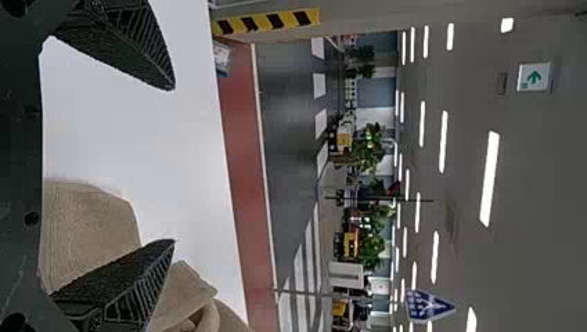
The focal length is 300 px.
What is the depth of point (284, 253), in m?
4.251
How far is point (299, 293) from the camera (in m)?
3.522
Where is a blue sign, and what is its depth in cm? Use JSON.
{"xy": [428, 307], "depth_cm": 314.0}
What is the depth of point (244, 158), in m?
2.821
